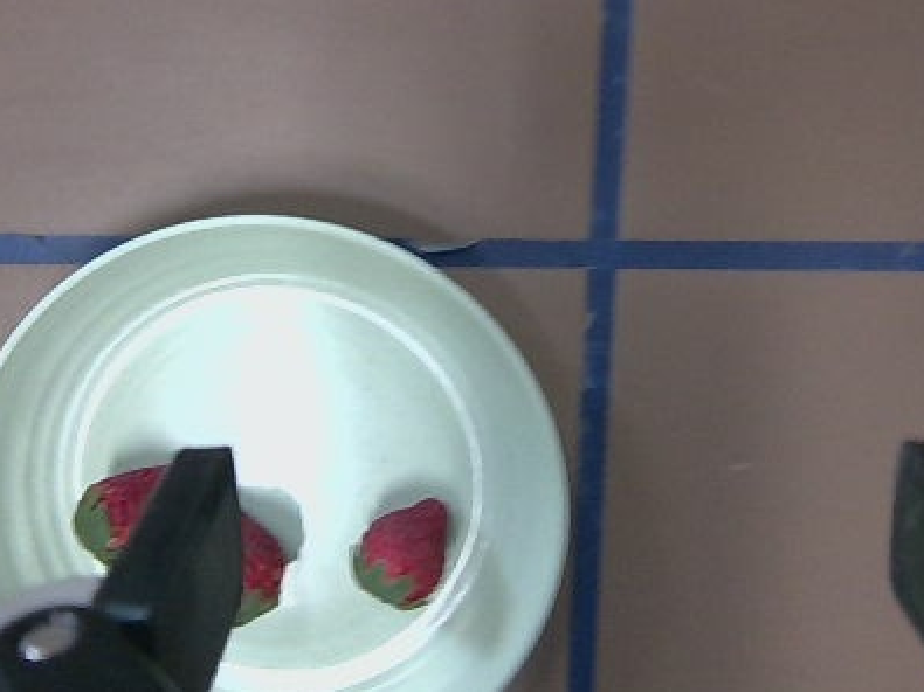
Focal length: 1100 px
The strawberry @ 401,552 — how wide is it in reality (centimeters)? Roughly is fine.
Approximately 3 cm.
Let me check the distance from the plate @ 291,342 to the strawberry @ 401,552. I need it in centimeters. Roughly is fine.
Approximately 8 cm.
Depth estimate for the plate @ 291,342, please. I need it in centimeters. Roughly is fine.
Approximately 36 cm.
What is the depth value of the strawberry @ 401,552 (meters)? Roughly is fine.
Approximately 0.35 m.
